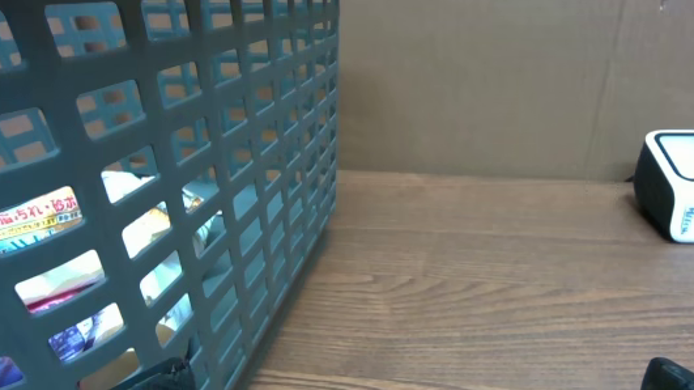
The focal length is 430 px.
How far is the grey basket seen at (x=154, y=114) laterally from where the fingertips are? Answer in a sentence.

The lateral shift required before the jaws line up with the grey basket seen at (x=154, y=114) is 8.6 centimetres to the left.

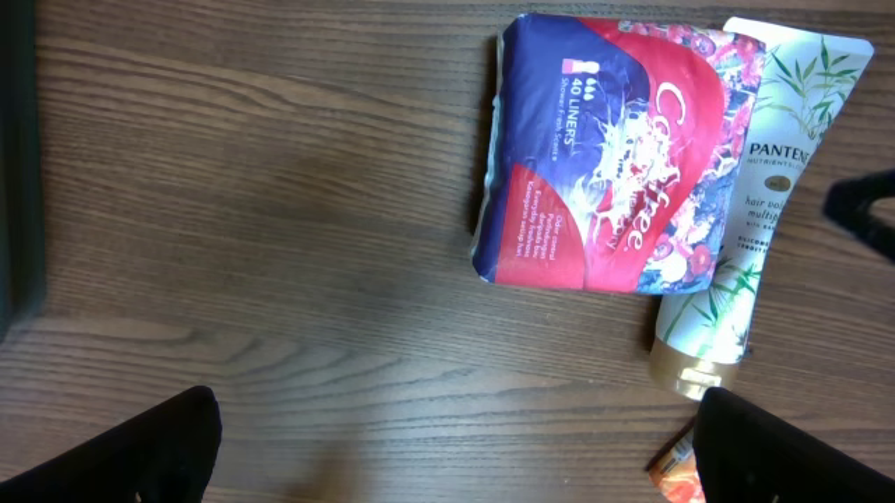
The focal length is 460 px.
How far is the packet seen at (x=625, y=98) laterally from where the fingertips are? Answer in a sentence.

The lateral shift required before the jaws line up with the packet seen at (x=625, y=98) is 8.2 centimetres to the right.

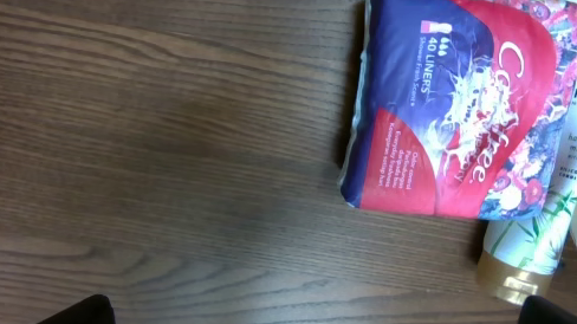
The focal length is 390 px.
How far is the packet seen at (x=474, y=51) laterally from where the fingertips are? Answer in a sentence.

The lateral shift required before the jaws line up with the packet seen at (x=474, y=51) is 9.1 centimetres to the right.

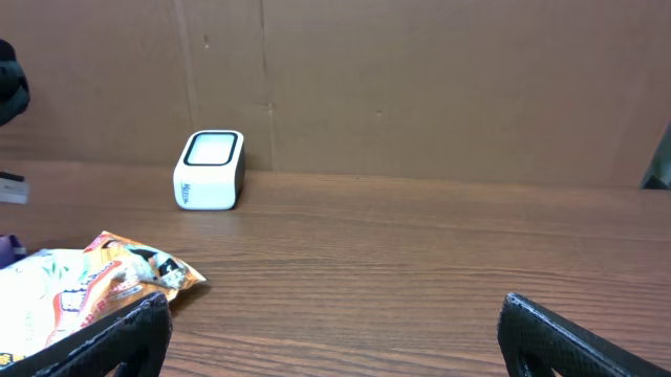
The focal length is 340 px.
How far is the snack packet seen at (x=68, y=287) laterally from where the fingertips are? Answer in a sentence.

The lateral shift required before the jaws line up with the snack packet seen at (x=68, y=287) is 23.3 centimetres to the left.

